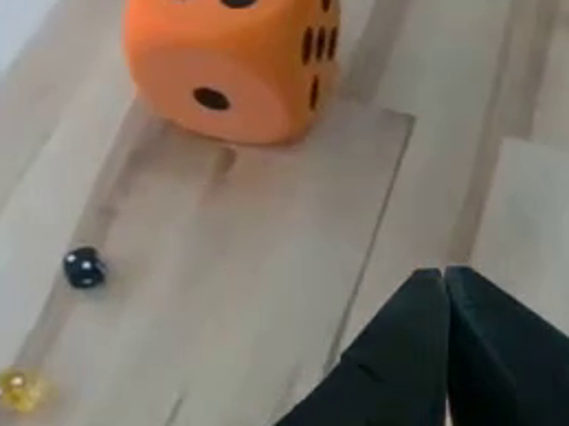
Let me know the depth of the point at (73, 167).
Judging by eye, the point at (73, 167) is 36.7 cm from the camera.
distance camera the point at (82, 326)
The photo places the point at (82, 326) at a depth of 32.8 cm.
Compute the depth of the point at (308, 25) in camera coordinates.
The point at (308, 25) sits 30.3 cm from the camera.
how far away is the point at (398, 396) from the camera in this shot
From the viewpoint of this photo, the point at (398, 396) is 6.6 cm away.
